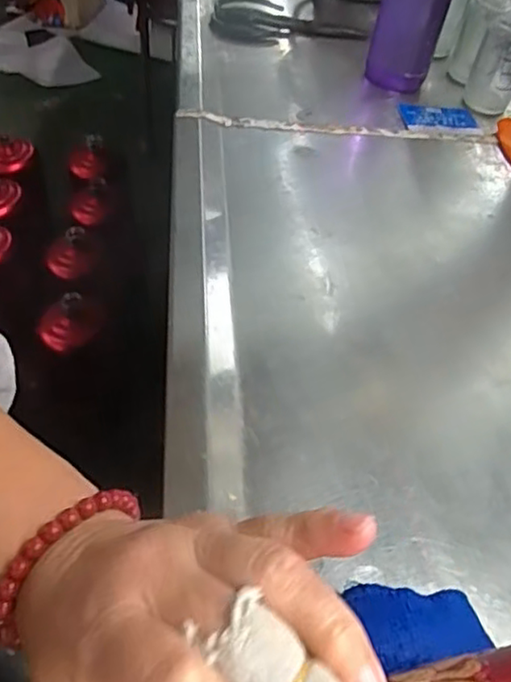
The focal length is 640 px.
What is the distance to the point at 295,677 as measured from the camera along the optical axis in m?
0.182

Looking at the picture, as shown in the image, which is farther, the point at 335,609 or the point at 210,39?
the point at 210,39

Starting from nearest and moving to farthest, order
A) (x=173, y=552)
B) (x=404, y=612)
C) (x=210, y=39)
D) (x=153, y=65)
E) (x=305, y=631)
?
(x=305, y=631) < (x=173, y=552) < (x=404, y=612) < (x=210, y=39) < (x=153, y=65)

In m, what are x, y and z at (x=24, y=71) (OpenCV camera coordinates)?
(-0.748, -0.878, 2.041)

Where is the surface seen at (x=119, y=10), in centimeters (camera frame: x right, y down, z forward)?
(-40.1, -97.3, 181.5)

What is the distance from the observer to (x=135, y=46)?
6.459 ft

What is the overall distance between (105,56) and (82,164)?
136.1 centimetres

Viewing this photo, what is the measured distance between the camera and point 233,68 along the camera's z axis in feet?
2.267

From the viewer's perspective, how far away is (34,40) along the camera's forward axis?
6.727ft

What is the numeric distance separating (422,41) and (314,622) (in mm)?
617

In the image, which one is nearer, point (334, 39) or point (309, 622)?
point (309, 622)

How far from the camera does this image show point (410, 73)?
0.663m

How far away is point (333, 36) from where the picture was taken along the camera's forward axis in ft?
2.525

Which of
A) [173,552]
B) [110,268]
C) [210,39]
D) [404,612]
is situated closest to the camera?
[173,552]

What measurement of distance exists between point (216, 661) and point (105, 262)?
0.676 meters

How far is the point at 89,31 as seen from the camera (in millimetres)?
1912

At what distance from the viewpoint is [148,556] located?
0.210m

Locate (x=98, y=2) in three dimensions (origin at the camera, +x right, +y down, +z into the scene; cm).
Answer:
(-34.7, -75.1, 136.4)

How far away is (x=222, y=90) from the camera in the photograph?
67.4cm

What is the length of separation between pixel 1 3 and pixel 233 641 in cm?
237.8

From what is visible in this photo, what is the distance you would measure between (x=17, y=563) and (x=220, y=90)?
0.551 meters

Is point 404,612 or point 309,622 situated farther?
point 404,612

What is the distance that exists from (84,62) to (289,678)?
2205 mm
